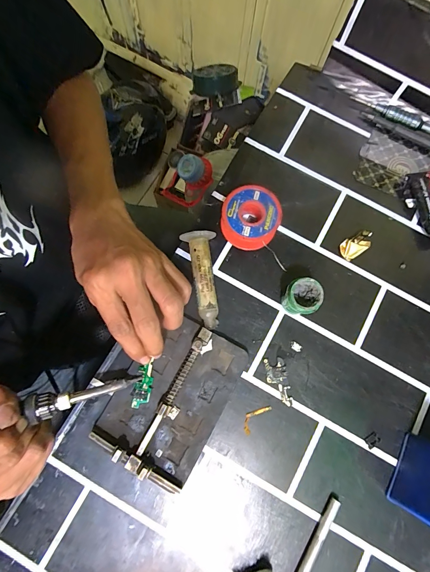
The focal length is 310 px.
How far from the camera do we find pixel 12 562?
247 mm

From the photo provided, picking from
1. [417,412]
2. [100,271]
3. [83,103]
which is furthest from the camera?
[83,103]

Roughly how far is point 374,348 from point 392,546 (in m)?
0.160

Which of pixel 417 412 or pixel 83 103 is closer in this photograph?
pixel 417 412

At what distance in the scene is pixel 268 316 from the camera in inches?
11.47

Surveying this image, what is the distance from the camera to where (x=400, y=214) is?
31.6 centimetres

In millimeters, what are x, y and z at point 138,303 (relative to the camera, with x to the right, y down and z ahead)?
(-57, 13, 232)

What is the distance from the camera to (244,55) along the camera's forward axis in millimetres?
1009

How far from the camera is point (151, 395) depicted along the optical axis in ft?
0.875

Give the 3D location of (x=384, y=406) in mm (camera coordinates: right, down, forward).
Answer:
(153, 109, 279)

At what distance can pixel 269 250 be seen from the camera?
0.301 m

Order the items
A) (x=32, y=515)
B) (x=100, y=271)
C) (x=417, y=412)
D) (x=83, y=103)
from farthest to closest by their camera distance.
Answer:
(x=83, y=103) → (x=417, y=412) → (x=32, y=515) → (x=100, y=271)

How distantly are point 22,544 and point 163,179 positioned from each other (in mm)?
950

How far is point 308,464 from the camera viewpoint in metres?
0.267

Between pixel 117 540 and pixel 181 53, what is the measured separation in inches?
53.77

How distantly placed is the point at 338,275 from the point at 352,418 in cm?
13.1

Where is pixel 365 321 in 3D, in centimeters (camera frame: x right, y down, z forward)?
(14.3, 3.4, 29.5)

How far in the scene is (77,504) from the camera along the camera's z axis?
0.836 ft

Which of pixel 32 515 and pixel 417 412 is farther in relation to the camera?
pixel 417 412

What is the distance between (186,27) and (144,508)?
1.290 metres

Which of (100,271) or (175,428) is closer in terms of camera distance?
(100,271)

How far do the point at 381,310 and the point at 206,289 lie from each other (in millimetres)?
171

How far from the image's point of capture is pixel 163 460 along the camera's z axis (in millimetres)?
257
